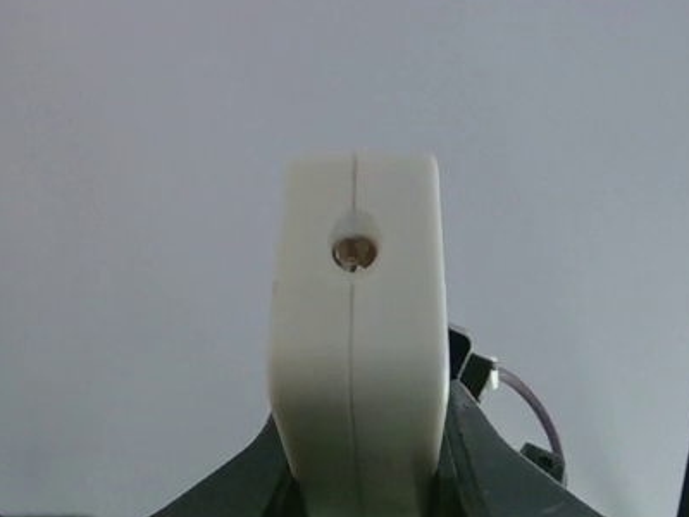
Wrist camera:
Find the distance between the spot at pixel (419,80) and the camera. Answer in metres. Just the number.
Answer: 0.809
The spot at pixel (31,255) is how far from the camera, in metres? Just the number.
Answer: 0.806
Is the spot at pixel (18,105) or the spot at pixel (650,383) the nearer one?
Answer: spot at pixel (18,105)
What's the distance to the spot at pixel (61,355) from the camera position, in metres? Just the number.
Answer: 0.834
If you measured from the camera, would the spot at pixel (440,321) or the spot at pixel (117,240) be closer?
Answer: spot at pixel (440,321)
